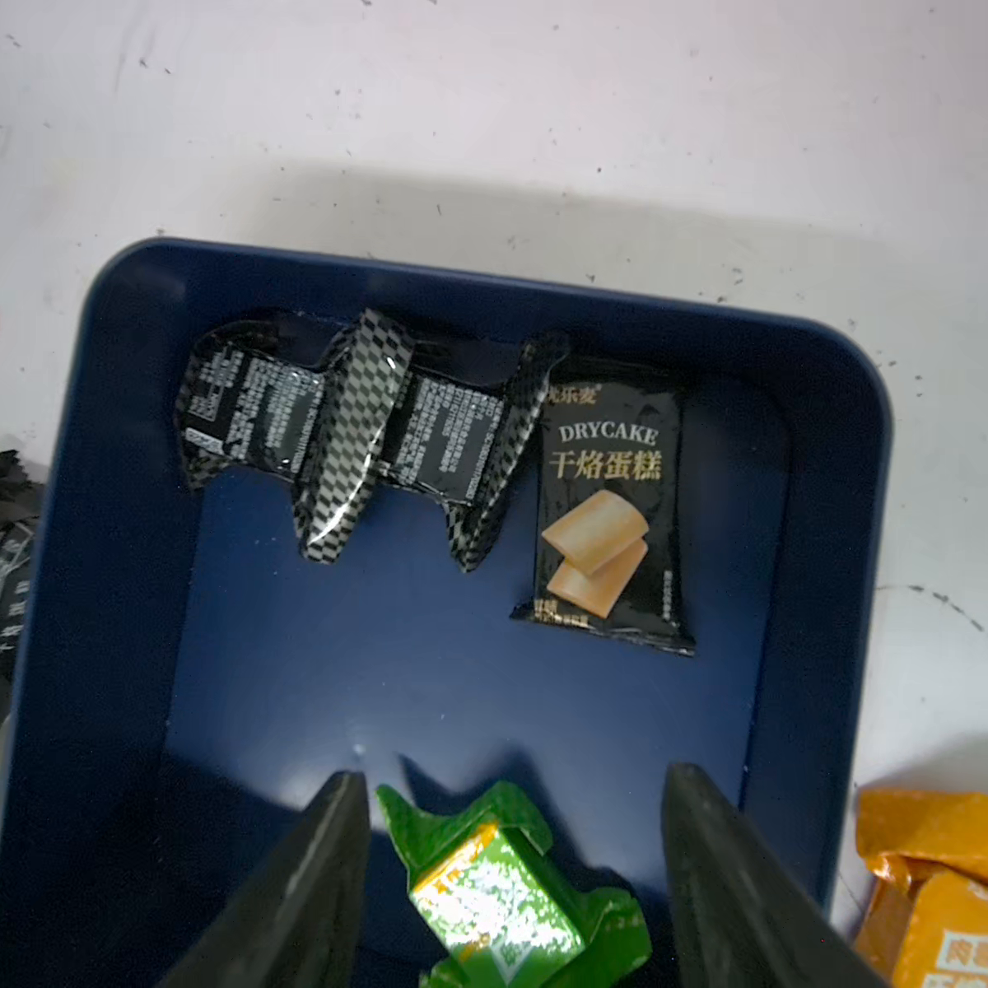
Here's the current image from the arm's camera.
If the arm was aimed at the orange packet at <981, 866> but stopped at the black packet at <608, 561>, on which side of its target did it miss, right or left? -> Left
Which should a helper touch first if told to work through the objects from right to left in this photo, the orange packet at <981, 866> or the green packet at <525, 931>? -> The orange packet
